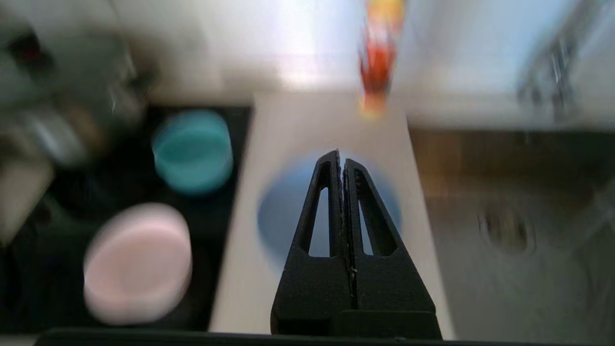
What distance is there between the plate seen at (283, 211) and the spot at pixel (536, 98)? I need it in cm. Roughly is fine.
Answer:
The distance from the plate seen at (283, 211) to the spot at pixel (536, 98) is 52 cm.
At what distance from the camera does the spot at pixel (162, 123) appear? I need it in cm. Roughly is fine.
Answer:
From the lens, the spot at pixel (162, 123) is about 61 cm away.
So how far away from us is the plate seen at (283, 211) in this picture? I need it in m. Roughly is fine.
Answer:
The plate seen at (283, 211) appears at a camera distance of 0.47 m.
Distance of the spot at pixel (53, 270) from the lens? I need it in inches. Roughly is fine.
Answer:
The camera sees the spot at pixel (53, 270) at a depth of 17 in.
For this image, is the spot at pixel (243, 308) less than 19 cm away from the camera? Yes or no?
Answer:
No
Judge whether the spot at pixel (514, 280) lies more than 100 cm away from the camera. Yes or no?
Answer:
No
